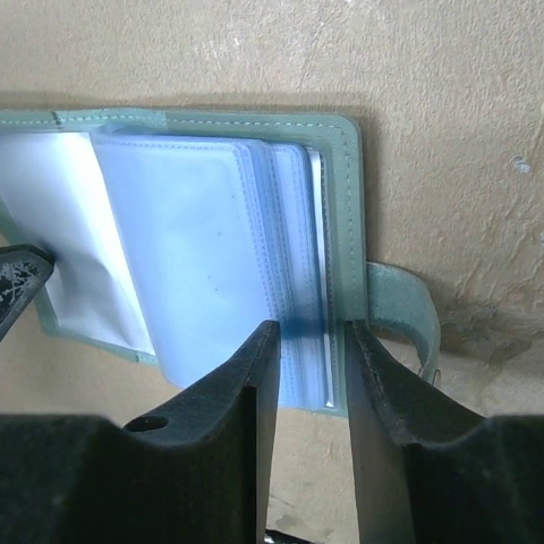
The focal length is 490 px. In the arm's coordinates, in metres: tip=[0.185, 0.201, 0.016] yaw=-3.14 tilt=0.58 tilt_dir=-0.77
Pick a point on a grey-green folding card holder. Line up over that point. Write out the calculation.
Grey-green folding card holder: at (376, 294)
Where the gripper would land: (316, 324)
Error right in the image ≈ 0.017 m
Error up in the image ≈ 0.013 m
Image right, in the arm's axes = (cos(yaw), sin(yaw)) = (cos(-3.14), sin(-3.14)) = (-1.000, -0.002)
Image up, in the arm's axes = (-sin(yaw), cos(yaw)) = (0.002, -1.000)
Move = error right · image right + error up · image up = 0.017 · (-1.000, -0.002) + 0.013 · (0.002, -1.000) = (-0.017, -0.013) m
Goal = tip + move = (0.185, 0.201) + (-0.017, -0.013) = (0.168, 0.188) m
Length of the move = √((-0.017)² + (-0.013)²) = 0.021 m
Lined up to begin with (within 0.02 m)? 0.021 ≥ 0.02, so no
